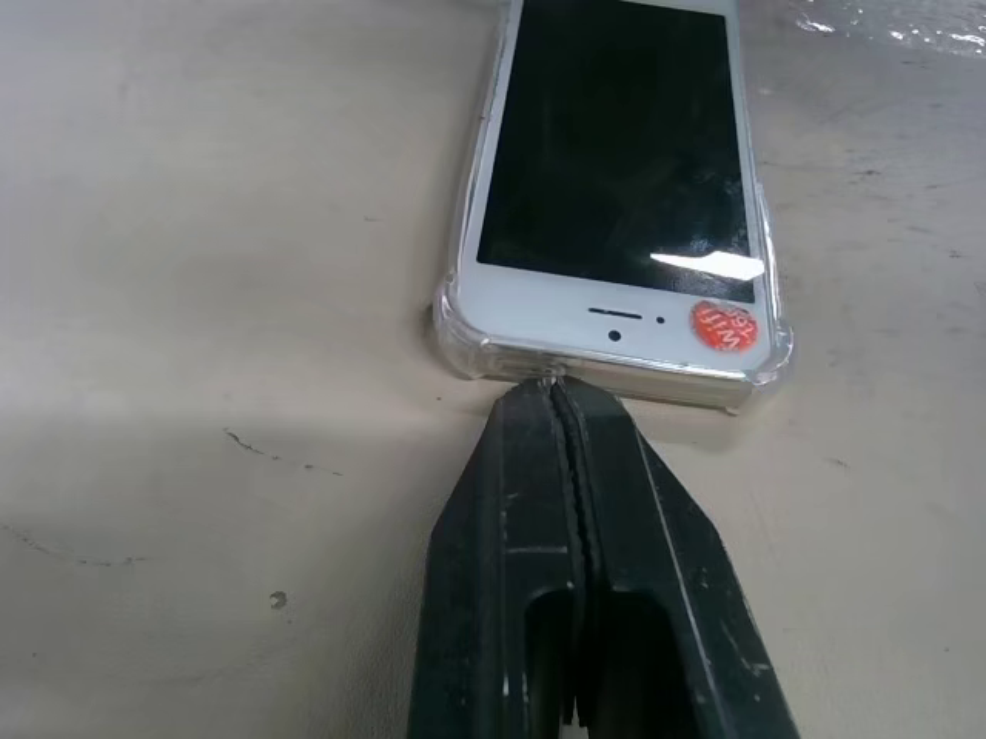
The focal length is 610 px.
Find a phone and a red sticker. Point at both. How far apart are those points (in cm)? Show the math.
Phone: at (613, 265), depth ≈ 11.2 cm
Red sticker: at (724, 327), depth ≈ 10.7 cm
Difference across the image ≈ 2.2 cm
Depth difference = 11.2 - 10.7 = 0.5 cm
Straight-line distance = √(difference across the image² + depth difference²) = √(2.2² + 0.5²) = 2.3 cm
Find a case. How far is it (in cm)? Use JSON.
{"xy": [478, 354], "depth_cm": 10.3}
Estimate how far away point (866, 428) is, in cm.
10.8
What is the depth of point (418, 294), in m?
0.116
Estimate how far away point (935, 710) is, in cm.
8.5
